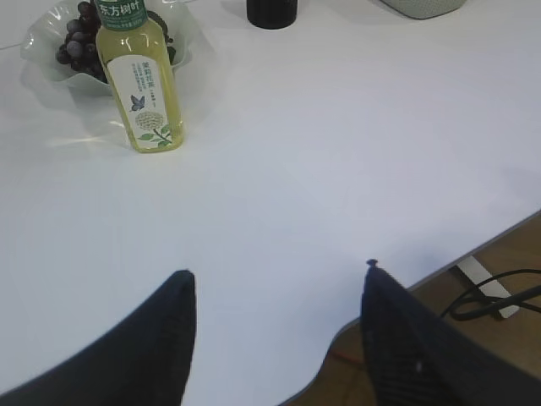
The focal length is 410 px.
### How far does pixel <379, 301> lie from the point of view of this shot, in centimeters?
It's roughly 10.1 cm from the lens.

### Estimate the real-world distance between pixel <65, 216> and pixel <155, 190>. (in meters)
Close to 0.092 m.

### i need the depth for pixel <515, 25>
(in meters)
About 0.652 m from the camera.

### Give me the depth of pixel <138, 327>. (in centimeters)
I'd estimate 8.6 cm.

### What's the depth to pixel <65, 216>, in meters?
Roughly 0.426 m.

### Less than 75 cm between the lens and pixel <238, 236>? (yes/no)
Yes

